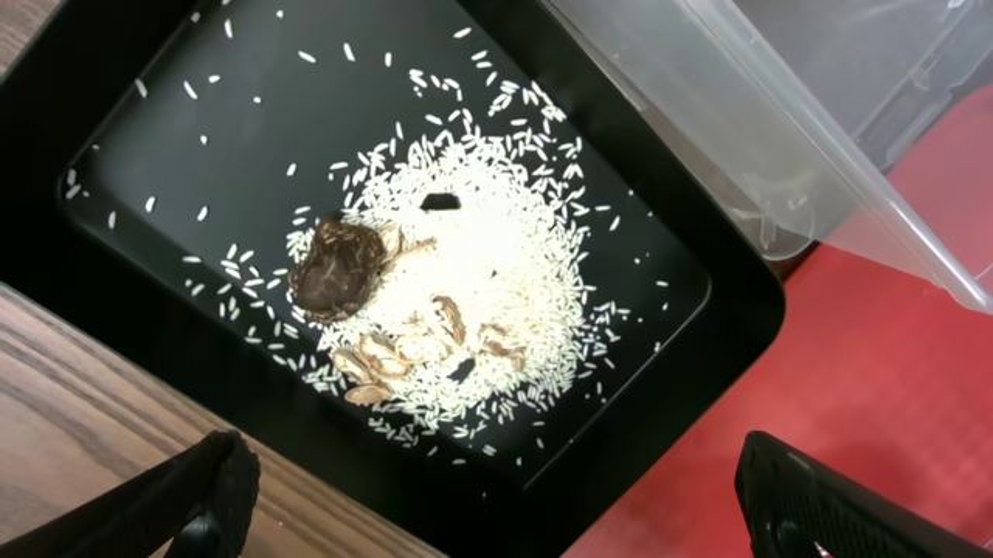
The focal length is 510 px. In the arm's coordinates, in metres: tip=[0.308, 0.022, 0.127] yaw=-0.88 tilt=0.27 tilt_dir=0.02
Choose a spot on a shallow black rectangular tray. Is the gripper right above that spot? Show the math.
Shallow black rectangular tray: pixel (491, 506)
Spot straight below the gripper: (443, 287)
Offset right in the image ≈ 0.024 m
Offset up in the image ≈ -0.121 m
Image right, in the arm's axes = (cos(yaw), sin(yaw)) = (cos(-0.88), sin(-0.88)) = (0.637, -0.771)
Image up, in the arm's axes = (-sin(yaw), cos(yaw)) = (0.771, 0.637)
Move = offset right × image right + offset up × image up = 0.024 × (0.637, -0.771) + (-0.121) × (0.771, 0.637) = (-0.078, -0.096) m
Goal = tip + move = (0.308, 0.022) + (-0.078, -0.096) = (0.230, -0.074) m
Length of the move = √((-0.078)² + (-0.096)²) = 0.124 m
Lined up (within 0.02 m)? 0.124 ≥ 0.02, so no
